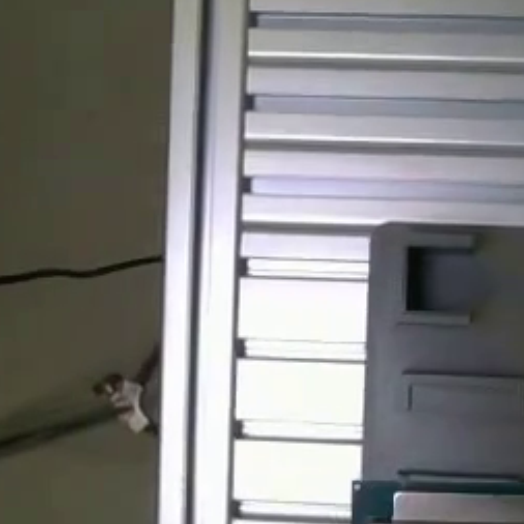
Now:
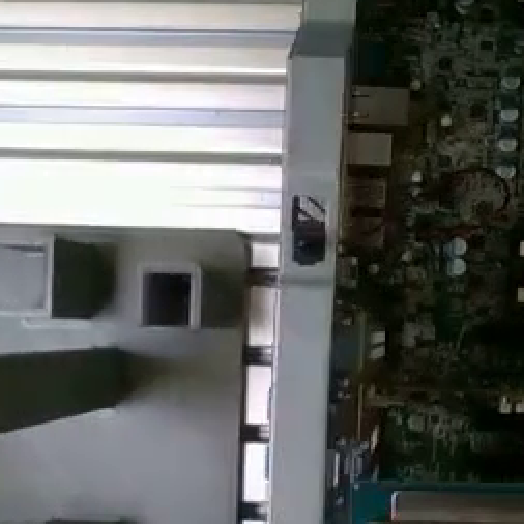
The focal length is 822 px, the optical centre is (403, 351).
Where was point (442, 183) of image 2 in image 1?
out of view
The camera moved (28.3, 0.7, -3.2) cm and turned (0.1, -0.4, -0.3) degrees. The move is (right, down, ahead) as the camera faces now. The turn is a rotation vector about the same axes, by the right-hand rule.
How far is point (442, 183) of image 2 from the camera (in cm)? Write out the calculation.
Match in image 1: out of view, so can't triangulate
Depth by eye ≈ 38.4 cm
